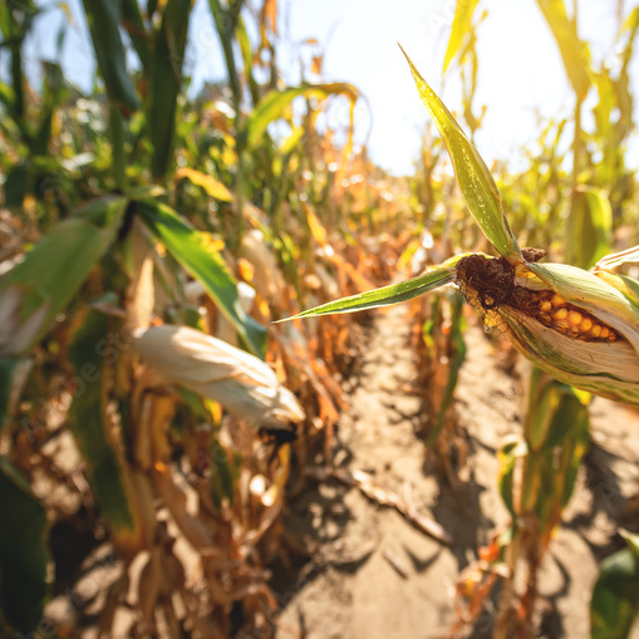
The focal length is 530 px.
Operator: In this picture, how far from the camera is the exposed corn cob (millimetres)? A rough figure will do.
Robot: about 331 mm
